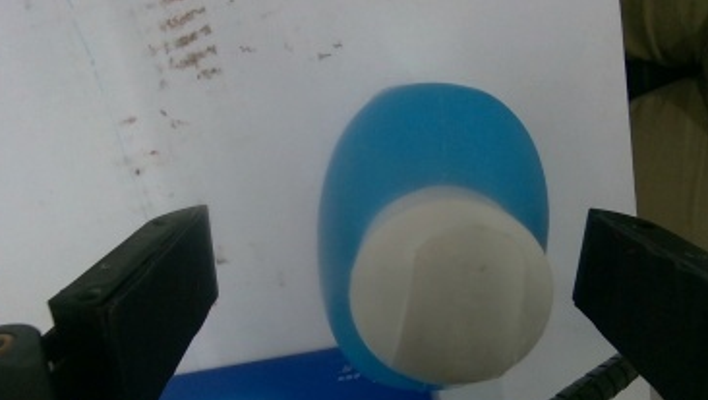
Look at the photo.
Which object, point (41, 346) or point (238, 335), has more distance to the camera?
Point (238, 335) lies farther out.

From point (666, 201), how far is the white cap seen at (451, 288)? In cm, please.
Estimated: 37.0 cm.

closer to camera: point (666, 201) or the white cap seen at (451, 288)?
The white cap seen at (451, 288) is in front.

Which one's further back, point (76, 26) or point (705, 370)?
I think point (76, 26).

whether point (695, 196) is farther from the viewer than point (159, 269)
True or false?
true

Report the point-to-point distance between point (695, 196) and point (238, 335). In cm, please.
Estimated: 36.6 cm.

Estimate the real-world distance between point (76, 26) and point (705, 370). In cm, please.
Roughly 30.7 cm in a straight line.

